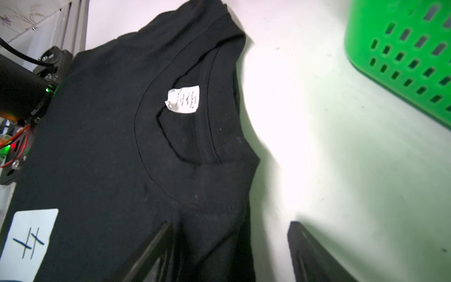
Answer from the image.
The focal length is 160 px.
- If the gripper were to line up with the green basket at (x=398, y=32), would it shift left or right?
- Right, judging by the image.
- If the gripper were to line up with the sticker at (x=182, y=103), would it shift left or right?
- Left, judging by the image.
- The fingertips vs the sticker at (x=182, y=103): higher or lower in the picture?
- In the picture, the fingertips appear lower than the sticker at (x=182, y=103).
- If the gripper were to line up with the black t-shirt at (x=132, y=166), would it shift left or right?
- Left, judging by the image.
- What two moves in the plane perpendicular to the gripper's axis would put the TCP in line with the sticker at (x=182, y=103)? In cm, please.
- Move 4.1 cm left and 5.2 cm up.
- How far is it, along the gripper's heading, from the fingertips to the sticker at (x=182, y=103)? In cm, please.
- Approximately 7.6 cm.
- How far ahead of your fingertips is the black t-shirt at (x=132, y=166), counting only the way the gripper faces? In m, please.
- 0.046 m ahead.
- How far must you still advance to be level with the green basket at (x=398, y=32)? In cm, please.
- Around 3.2 cm forward.
